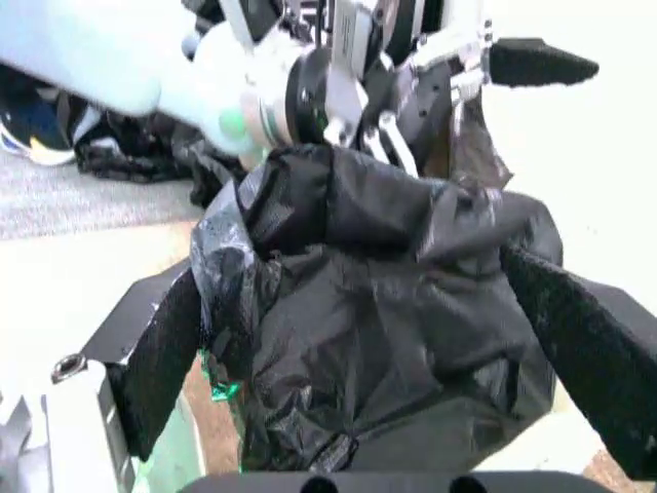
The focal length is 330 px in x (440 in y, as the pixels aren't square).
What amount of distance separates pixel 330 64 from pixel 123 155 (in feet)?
3.091

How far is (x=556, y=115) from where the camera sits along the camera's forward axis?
0.605 metres

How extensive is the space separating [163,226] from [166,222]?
0.013 metres

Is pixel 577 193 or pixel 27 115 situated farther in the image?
pixel 27 115

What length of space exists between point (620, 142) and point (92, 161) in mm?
1212

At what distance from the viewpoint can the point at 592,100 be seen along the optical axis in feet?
1.773

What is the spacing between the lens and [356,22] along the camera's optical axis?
0.632 ft

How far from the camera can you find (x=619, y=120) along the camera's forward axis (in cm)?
50.4

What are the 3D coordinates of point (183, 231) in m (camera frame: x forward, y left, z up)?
(0.796, 0.336, 0.031)

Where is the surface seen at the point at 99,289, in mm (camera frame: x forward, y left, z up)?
(673, 456, -61)

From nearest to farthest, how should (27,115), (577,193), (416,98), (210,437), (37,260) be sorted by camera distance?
1. (416,98)
2. (210,437)
3. (577,193)
4. (37,260)
5. (27,115)

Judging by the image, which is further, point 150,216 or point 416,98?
point 150,216

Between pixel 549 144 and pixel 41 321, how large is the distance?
3.222ft

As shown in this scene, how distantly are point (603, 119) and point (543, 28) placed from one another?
18.5 cm

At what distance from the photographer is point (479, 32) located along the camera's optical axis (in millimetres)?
230

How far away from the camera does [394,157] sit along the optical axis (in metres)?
0.220

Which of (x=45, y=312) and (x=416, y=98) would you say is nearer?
(x=416, y=98)

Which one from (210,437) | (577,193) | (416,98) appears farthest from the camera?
(577,193)

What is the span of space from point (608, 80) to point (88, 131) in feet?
3.961

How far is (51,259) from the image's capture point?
728 millimetres

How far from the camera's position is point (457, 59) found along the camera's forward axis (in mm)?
237

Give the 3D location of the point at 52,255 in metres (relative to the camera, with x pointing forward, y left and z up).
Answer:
(0.738, 0.603, -0.011)

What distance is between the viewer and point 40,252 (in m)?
0.739
